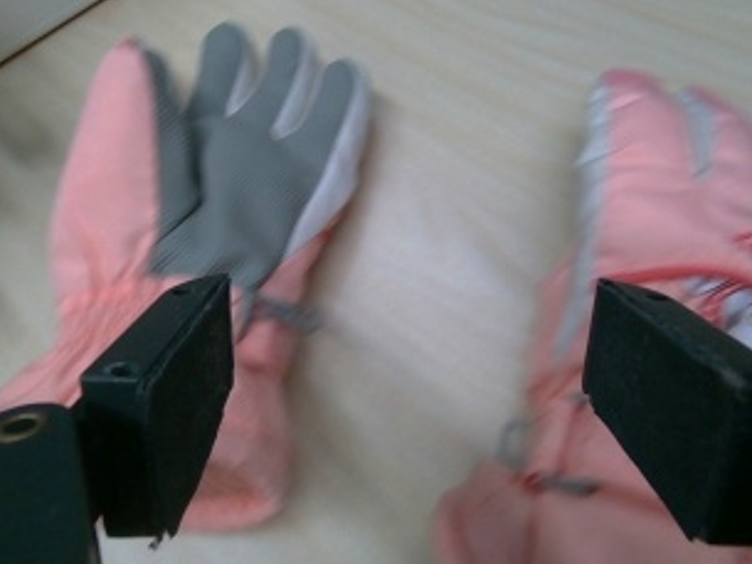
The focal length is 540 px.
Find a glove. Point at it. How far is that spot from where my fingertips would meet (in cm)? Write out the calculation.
Where the fingertips would meet: at (399, 299), depth ≈ 11.2 cm
Glove: at (205, 185), depth ≈ 19.4 cm
Ahead = object depth - fingertip depth = 19.4 - 11.2 = 8.2 cm
Right of the fingertips ≈ -6.3 cm
Down from the fingertips ≈ -3.6 cm
Total distance = √(ahead² + right² + down²) = √(8.2² + (-6.3)² + (-3.6)²) = 10.9 cm
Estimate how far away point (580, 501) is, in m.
0.120
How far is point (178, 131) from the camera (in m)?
0.200
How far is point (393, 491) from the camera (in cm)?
16.7
